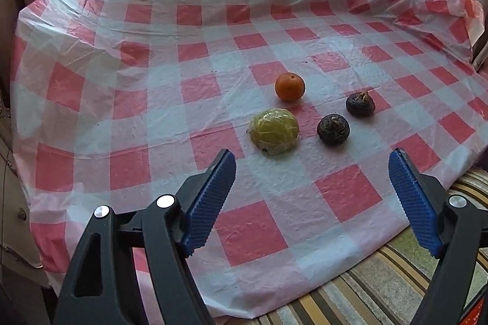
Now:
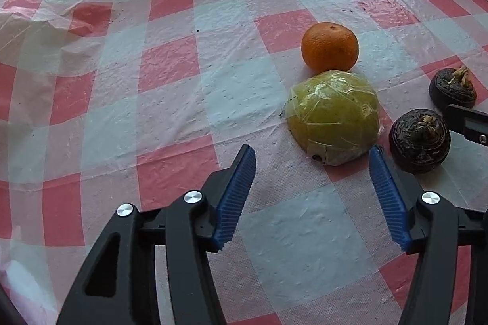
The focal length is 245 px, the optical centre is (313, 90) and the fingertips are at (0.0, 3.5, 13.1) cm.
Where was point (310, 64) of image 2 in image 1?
[278, 95]
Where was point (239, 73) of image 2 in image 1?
[243, 95]
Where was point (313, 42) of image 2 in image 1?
[279, 84]
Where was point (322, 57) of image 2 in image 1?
[283, 92]
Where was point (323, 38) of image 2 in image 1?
[283, 82]
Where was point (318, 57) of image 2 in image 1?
[280, 92]
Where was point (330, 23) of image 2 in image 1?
[290, 72]
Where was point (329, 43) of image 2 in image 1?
[286, 85]
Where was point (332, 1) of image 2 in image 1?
[295, 56]
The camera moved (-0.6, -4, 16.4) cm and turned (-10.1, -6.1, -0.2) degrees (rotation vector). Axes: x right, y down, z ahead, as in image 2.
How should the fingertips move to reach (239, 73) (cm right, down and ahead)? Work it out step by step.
Same point in image 1: (243, 95)
Lens distortion: small
Without the rotation = (243, 95) rotated by (10.1, 6.1, 0.2) degrees = (270, 52)
Shift in x = 270 - 239 = 31 px
Pixels from centre = 270 - 313 = -43 px
Depth = (focal length * move right - pixels from centre * move ahead) / shift = (245 * (-0.6) - (-43) * 16.4) / 31 = (-147 - (-705.2)) / 31 = 558.2 / 31 = 18.0 cm
Right of the camera: about -5.6 cm
Down from the camera: about -1.3 cm
From the fingertips = (right, down, depth) - fingertips = (-5.6, -1.3, 18.0) - (0.0, 3.5, 13.1) = (-5.6, -4.8, 4.9) cm
Between the fingers? no
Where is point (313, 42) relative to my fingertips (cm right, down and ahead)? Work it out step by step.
Same point in image 1: (279, 84)
Lens distortion: small
Without the rotation = (279, 84) rotated by (10.1, 6.1, 0.2) degrees = (305, 40)
Shift in x = 305 - 313 = -8 px, too small to triangulate
Depth by eye: about 16.1 cm
Right of the camera = (x - centre x) * depth / focal length = (313 - 313) * 16.1 / 245 = 0.0 cm
Down from the camera = (y - centre y) * depth / focal length = (42 - 90) * 16.1 / 245 = -3.2 cm
From the fingertips = (right, down, depth) - fingertips = (0.0, -3.2, 16.1) - (0.0, 3.5, 13.1) = (0.0, -6.7, 3.0) cm
Between the fingers? no
